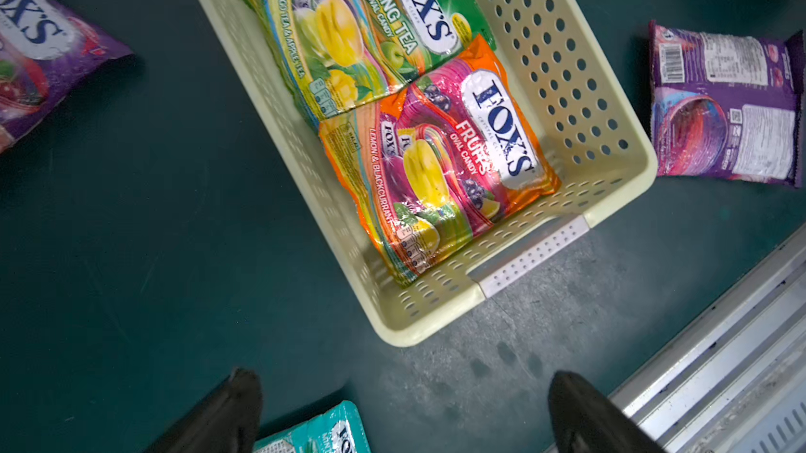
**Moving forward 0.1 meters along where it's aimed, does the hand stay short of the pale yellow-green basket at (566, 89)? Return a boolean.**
true

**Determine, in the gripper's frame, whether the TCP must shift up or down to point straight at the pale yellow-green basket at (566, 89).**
up

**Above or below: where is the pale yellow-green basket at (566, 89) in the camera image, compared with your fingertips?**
above

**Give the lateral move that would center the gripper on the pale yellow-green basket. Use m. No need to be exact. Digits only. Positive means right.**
+0.12

